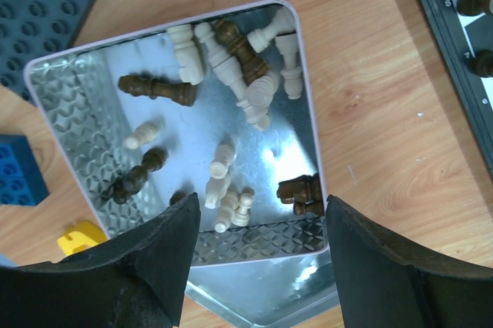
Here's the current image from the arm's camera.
Input: Measure the gap from the fingertips to the blue brick at pixel (x=3, y=152). In centimeters, please.
Output: roughly 23.6 cm
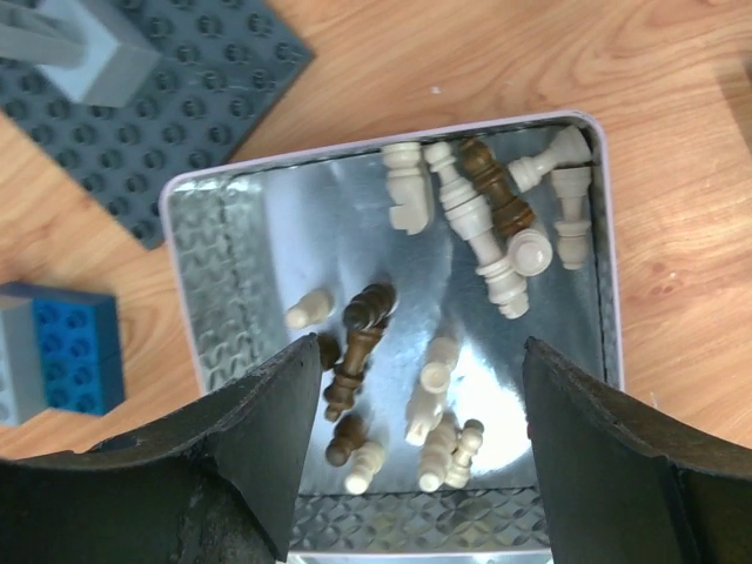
Input: Measure the gap from the fingertips to the dark grey studded plate at pixel (x=235, y=53). In centimeters, please.
Output: roughly 16.1 cm
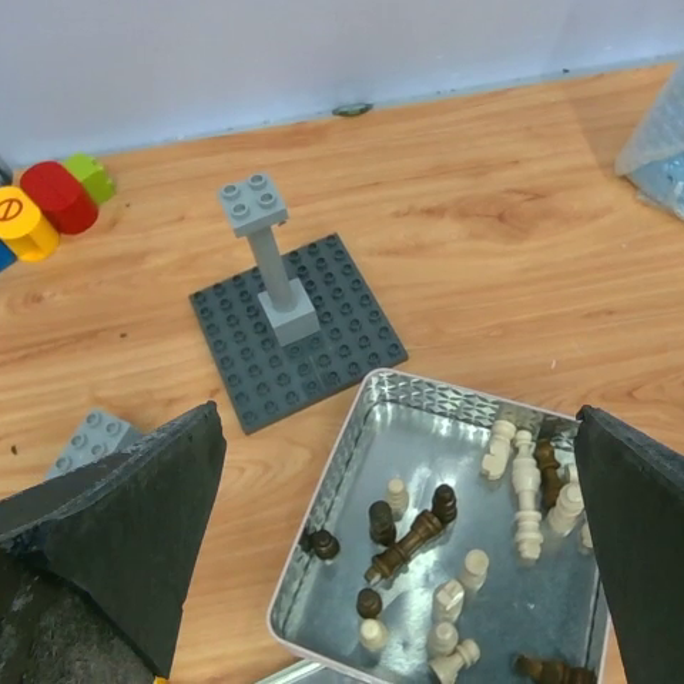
Input: Measure the gap from the fingertips to the dark grey studded plate at pixel (x=281, y=378). In centimeters, please.
Output: roughly 30.5 cm
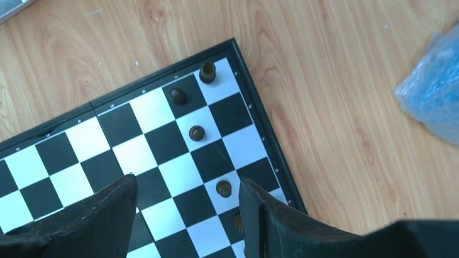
Input: Measure the gap from the fingertips to the dark pawn at pixel (x=207, y=75). In centimeters, please.
Output: roughly 13.1 cm
